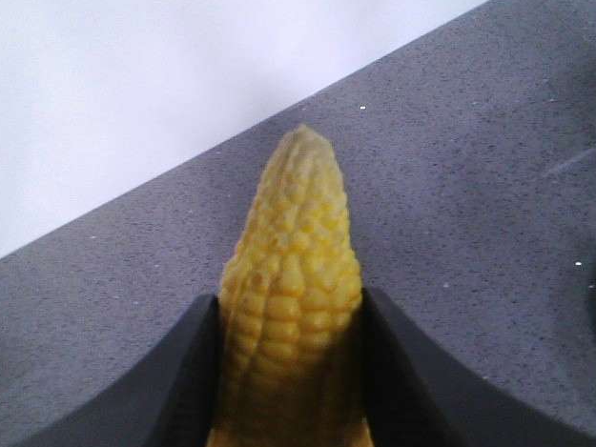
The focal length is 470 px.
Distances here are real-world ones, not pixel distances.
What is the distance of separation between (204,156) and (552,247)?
0.361m

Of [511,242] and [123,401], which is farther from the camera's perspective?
[511,242]

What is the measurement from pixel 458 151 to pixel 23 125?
1.336 ft

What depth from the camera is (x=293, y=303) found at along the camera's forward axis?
0.099m

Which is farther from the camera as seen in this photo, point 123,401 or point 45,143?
point 45,143

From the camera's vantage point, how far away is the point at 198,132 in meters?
0.512

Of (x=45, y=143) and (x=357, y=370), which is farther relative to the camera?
(x=45, y=143)

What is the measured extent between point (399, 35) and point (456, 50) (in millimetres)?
65

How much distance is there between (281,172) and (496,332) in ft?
1.136

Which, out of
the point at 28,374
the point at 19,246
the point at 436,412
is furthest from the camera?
the point at 19,246

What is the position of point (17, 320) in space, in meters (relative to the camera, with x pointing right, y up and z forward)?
(-0.294, -0.102, 0.497)

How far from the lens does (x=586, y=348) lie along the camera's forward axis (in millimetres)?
375

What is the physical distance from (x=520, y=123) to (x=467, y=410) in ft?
1.507

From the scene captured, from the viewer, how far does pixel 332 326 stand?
0.333 ft

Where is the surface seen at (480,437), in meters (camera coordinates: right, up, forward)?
(0.025, -0.029, 0.066)

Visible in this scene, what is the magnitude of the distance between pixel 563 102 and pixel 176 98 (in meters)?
0.380

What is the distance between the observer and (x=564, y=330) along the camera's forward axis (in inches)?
15.10

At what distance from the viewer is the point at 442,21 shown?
21.10 inches

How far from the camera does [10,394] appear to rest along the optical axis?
46.5cm

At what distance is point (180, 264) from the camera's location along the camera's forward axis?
1.587ft

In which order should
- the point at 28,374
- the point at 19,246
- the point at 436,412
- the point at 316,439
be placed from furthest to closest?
the point at 19,246, the point at 28,374, the point at 316,439, the point at 436,412

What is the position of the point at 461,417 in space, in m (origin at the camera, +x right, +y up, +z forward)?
(0.023, -0.027, 0.069)

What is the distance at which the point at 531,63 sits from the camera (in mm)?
494
